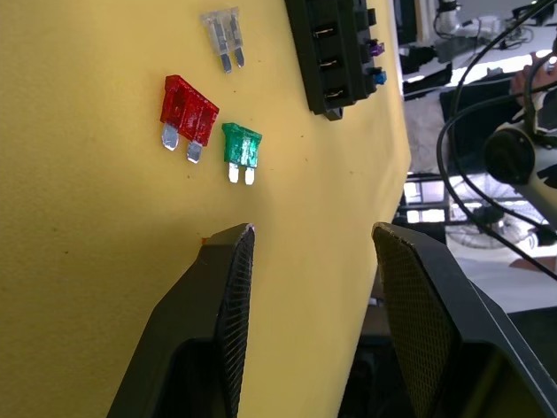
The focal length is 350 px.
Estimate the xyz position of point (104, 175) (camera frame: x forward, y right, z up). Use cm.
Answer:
(8.3, -4.1, 0.8)

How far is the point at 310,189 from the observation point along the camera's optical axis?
7.50 inches

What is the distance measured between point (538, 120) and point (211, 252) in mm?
406

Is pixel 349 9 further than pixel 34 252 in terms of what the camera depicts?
Yes

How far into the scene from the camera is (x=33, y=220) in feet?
0.225

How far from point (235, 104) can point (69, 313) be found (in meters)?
0.090

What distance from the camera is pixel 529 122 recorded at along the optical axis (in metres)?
0.355

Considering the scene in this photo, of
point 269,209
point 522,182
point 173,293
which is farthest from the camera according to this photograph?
point 522,182

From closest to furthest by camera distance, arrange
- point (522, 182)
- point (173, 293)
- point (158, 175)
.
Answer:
point (173, 293)
point (158, 175)
point (522, 182)

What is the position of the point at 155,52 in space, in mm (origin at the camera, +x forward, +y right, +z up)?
(100, -35, 45)

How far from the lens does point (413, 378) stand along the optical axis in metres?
0.073

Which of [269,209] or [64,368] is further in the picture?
[269,209]

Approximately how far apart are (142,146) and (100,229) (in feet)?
0.083

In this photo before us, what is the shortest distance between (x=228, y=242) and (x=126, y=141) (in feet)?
0.126

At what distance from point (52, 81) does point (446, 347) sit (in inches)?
3.70

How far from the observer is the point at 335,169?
0.227 m

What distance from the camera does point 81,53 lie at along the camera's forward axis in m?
0.080

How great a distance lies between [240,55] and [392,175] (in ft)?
1.005

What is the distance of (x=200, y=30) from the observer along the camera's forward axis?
0.386ft

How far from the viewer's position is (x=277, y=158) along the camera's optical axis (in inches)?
6.28

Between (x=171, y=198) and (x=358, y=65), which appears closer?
(x=171, y=198)

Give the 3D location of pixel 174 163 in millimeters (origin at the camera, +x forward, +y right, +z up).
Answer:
(103, -30, 13)

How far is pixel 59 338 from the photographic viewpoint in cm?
7.1
